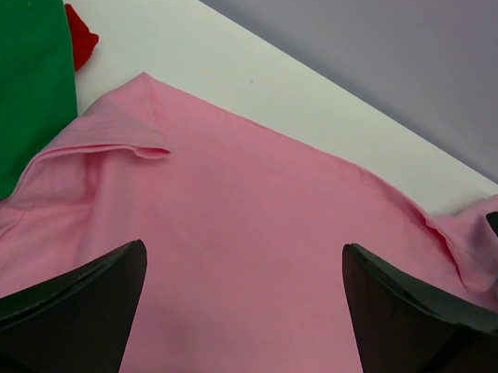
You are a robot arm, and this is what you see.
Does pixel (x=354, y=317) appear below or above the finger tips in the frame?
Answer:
below
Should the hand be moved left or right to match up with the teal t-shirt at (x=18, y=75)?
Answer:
left
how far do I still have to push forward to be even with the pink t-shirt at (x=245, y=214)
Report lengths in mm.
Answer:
109 millimetres
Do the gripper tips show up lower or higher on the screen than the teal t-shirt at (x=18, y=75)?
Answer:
lower
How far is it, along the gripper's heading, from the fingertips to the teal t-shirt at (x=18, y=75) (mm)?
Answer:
108 millimetres
